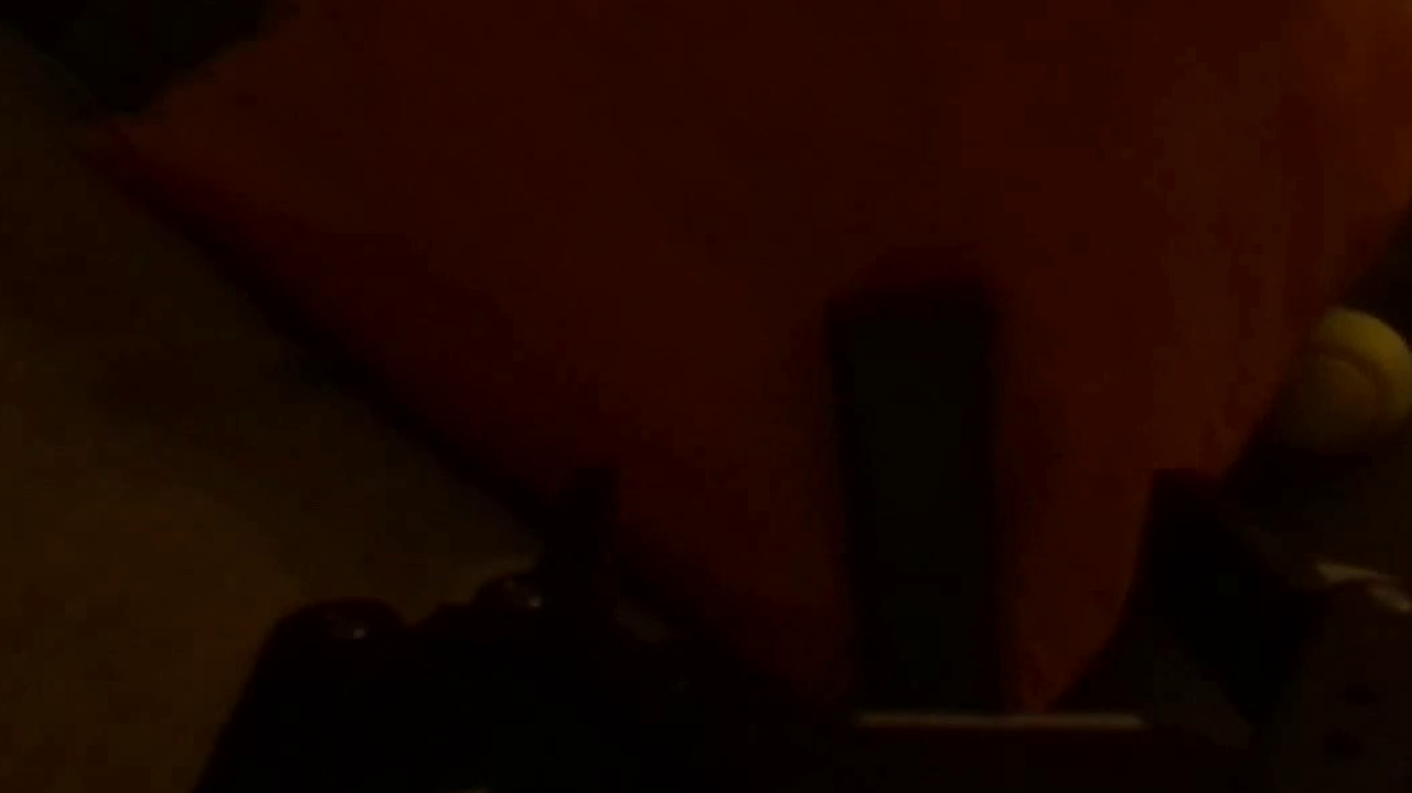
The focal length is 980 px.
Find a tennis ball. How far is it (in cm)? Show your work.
Pixel: (1350, 380)
Opposite edges: (1320, 453), (1385, 323)
Span in the image = sqrt((1385 - 1320)^2 + (453 - 323)^2) = 145 px
True span ≈ 6.1 cm
Distance = focal length * true span / span in the image = 980 * 6.1 / 145 = 41.2 cm
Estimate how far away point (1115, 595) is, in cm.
34.6
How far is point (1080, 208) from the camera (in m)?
0.320
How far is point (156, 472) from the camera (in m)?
0.269
